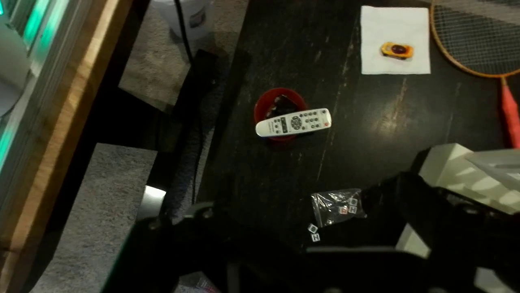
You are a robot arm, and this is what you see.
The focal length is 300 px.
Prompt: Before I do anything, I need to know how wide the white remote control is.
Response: 4.5 cm

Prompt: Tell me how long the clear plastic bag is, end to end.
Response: 11.4 cm

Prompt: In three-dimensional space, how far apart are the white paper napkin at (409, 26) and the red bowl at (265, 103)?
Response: 39.1 cm

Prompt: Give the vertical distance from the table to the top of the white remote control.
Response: 7.8 cm

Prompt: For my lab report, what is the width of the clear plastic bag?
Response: 7.2 cm

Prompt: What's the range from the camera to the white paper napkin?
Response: 70.3 cm

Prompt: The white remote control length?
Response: 16.0 cm

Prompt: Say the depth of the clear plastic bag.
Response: 70.3 cm

